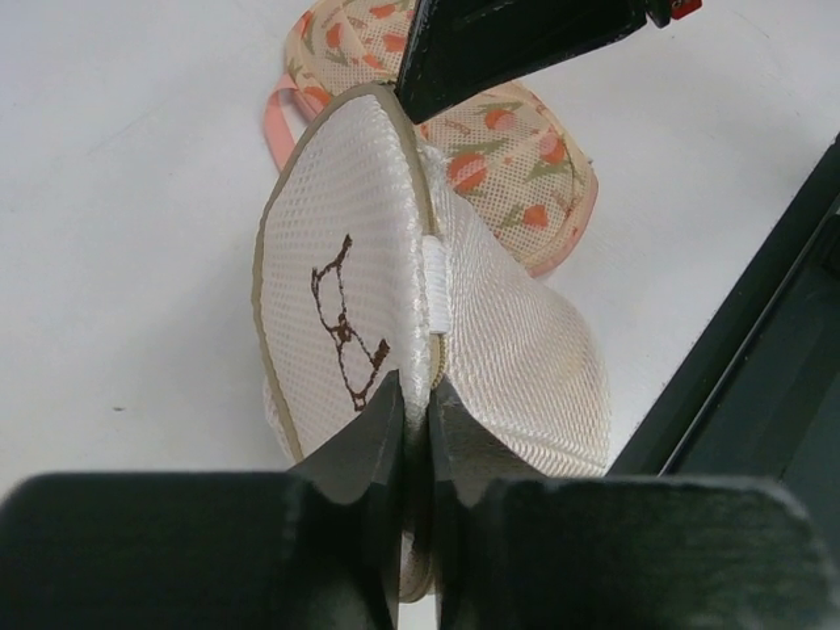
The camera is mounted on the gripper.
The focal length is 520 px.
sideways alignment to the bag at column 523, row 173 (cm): right by 7
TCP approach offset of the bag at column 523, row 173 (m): 0.23
